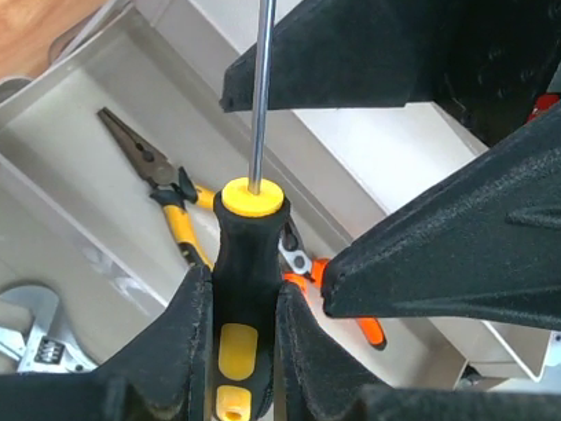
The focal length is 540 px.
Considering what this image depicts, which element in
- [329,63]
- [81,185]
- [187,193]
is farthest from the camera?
[187,193]

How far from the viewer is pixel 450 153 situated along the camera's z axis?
0.458m

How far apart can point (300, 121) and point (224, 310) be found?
21.0 cm

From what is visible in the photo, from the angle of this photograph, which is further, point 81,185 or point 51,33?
point 51,33

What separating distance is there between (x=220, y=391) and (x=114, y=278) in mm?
210

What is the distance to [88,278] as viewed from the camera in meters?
0.452

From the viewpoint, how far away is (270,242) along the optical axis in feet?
0.416

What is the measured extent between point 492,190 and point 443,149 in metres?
0.381

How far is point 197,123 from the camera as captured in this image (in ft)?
1.330

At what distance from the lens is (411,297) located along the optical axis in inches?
3.99

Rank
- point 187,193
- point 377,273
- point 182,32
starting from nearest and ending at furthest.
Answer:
point 377,273 < point 182,32 < point 187,193

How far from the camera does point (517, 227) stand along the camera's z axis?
9.7cm

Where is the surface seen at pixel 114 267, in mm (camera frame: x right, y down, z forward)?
(-99, 34, 315)

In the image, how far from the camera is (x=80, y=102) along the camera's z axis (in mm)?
360

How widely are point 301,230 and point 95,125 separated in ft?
0.561

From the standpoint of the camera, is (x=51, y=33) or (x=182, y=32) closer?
(x=182, y=32)

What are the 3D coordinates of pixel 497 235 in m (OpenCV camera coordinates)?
(0.038, 0.005, 0.097)

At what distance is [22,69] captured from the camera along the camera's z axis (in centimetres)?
47.1

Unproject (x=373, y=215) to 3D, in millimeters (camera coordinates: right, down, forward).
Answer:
(60, 3, 353)

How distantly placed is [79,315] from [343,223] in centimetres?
23.5

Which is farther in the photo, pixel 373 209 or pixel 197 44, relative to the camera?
pixel 373 209

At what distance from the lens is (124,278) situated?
0.320 metres

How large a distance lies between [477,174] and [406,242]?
0.017 m
